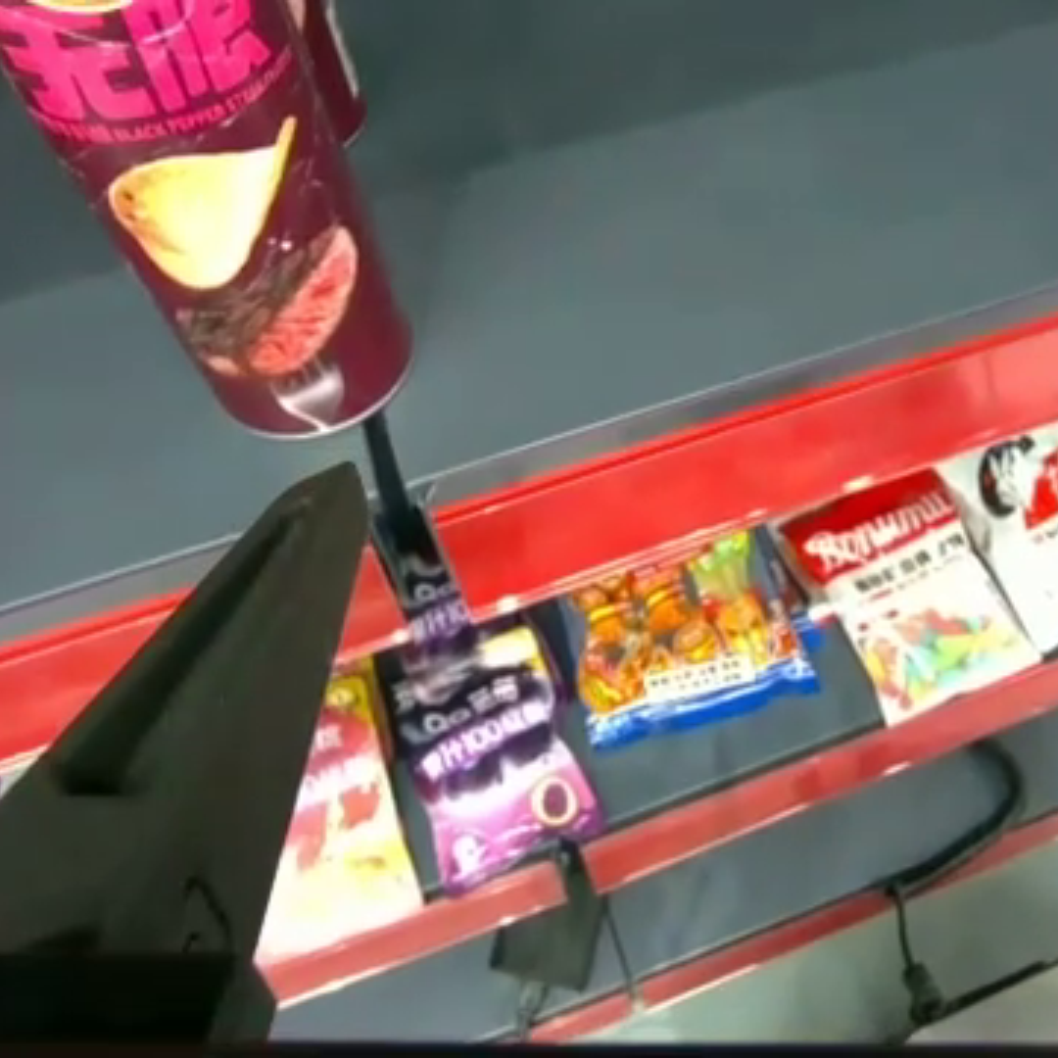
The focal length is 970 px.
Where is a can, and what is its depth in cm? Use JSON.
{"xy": [166, 83], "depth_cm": 20.4}
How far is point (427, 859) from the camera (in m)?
0.62
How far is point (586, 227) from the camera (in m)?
0.34
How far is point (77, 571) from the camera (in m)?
0.28
